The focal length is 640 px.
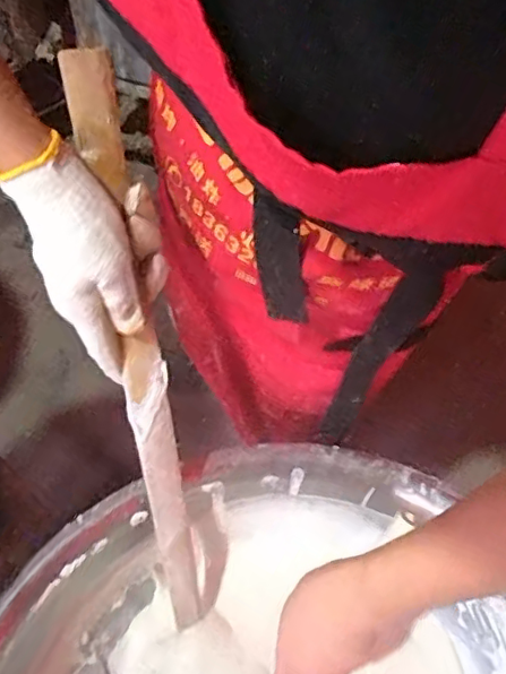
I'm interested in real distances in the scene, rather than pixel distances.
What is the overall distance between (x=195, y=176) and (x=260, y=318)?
0.134m

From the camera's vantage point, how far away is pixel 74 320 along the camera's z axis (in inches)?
17.29

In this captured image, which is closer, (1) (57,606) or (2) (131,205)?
(2) (131,205)

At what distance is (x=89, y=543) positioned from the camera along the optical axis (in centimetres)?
54.7

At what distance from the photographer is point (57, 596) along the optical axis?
0.540m

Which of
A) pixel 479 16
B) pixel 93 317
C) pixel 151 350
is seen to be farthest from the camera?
pixel 151 350

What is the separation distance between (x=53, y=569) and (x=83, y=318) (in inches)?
9.07

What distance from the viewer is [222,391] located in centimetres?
82.8

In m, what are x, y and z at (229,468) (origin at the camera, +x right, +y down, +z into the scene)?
(-0.021, 0.119, 0.586)

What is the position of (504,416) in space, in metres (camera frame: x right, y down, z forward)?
(0.225, 0.071, 0.566)

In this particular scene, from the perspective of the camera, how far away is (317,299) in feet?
1.436

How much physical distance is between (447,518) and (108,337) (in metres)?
0.251

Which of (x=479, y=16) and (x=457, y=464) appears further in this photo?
(x=457, y=464)

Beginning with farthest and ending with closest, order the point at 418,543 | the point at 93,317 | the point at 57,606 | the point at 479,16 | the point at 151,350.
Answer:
the point at 57,606 > the point at 151,350 > the point at 93,317 > the point at 418,543 > the point at 479,16

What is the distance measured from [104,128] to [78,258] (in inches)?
3.32

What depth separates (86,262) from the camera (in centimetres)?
40.6

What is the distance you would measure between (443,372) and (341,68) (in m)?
0.405

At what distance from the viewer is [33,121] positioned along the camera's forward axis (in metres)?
0.392

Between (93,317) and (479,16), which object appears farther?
(93,317)

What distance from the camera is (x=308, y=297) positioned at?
0.432m

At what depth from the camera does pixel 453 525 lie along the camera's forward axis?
37.7 centimetres

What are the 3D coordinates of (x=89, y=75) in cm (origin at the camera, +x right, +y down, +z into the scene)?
(-9.9, -15.9, 39.7)

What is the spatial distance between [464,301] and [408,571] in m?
0.283
